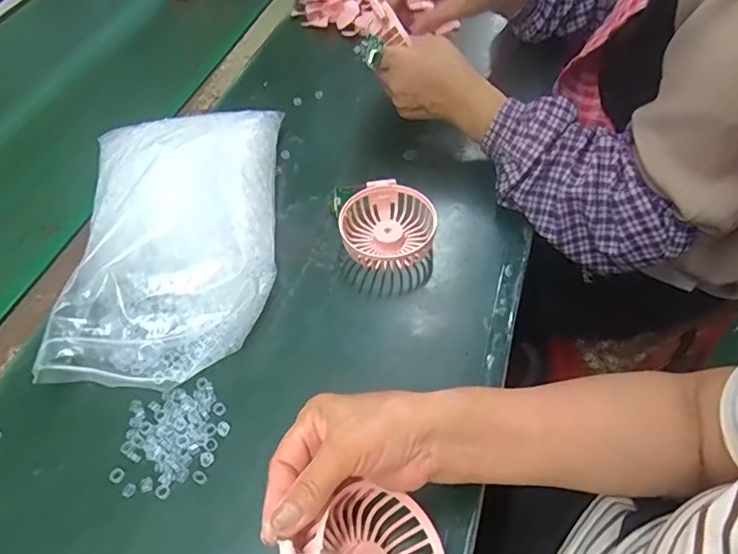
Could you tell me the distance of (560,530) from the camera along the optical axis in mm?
523

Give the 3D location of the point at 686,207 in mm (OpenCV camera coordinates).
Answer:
(260, -57, 429)

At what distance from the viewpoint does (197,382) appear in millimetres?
426

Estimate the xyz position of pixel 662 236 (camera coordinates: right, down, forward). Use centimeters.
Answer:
(25.1, -3.5, 44.8)

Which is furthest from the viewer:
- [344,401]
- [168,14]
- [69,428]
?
[168,14]

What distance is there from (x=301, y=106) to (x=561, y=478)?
0.519 metres

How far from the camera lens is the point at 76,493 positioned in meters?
0.376

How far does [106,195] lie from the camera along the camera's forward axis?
0.497 meters

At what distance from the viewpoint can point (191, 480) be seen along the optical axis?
37.8 cm

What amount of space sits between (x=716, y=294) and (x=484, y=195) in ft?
0.926

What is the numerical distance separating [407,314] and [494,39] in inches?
17.42

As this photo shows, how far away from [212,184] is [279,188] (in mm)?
90

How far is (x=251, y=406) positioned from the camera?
41.0 cm

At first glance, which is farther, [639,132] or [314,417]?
[639,132]

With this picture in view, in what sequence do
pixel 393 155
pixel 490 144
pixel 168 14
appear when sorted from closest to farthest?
pixel 490 144, pixel 393 155, pixel 168 14

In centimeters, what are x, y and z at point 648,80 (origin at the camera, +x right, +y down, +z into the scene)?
(25.4, -17.8, 47.6)

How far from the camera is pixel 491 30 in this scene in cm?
68.9

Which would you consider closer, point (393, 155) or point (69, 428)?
point (69, 428)

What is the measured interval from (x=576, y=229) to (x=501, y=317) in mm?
125

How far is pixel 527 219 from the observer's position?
511 millimetres

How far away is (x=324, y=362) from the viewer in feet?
1.387

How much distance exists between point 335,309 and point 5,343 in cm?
29.2

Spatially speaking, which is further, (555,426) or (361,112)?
(361,112)
